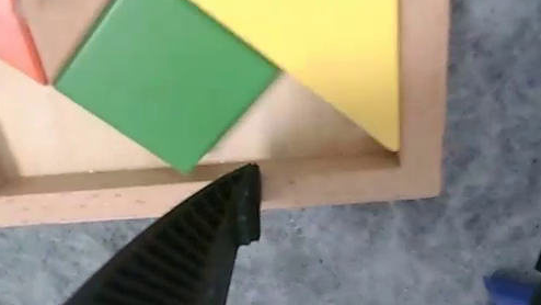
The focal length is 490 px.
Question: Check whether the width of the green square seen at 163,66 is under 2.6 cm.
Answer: nope

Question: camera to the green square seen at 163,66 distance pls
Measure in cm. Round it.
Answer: ~11 cm

